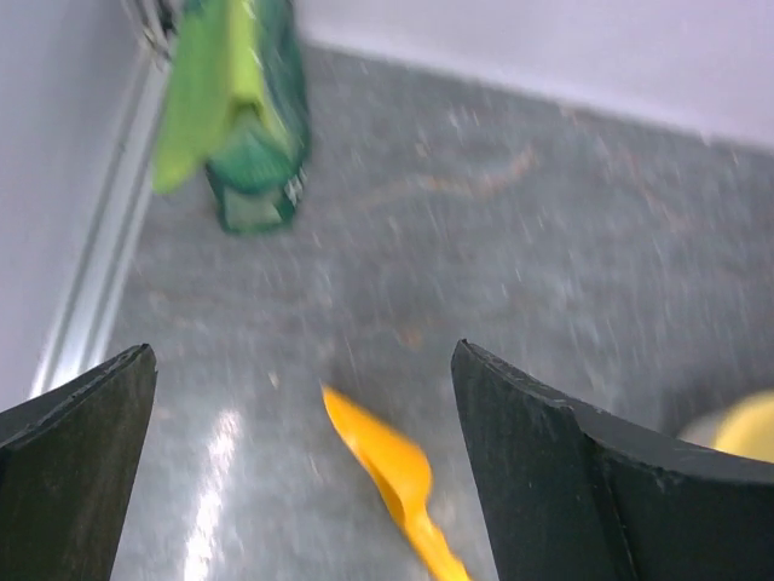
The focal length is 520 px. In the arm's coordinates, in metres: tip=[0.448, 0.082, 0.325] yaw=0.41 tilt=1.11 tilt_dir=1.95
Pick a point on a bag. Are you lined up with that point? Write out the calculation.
Bag: at (243, 109)
Going straight down, the gripper lands at: (291, 393)
Gap right in the image ≈ -0.028 m
Gap up in the image ≈ 0.143 m
Image right, in the arm's axes = (cos(yaw), sin(yaw)) = (cos(0.41), sin(0.41)) = (0.917, 0.399)
Image up, in the arm's axes = (-sin(yaw), cos(yaw)) = (-0.399, 0.917)
Move = gap right · image right + gap up · image up = -0.028 · (0.917, 0.399) + 0.143 · (-0.399, 0.917) = (-0.083, 0.120) m
Target = tip + move = (0.448, 0.082) + (-0.083, 0.120) = (0.365, 0.202) m
Distance to move = √((-0.083)² + 0.120²) = 0.146 m
Lined up (within 0.02 m)? 0.146 ≥ 0.02, so no
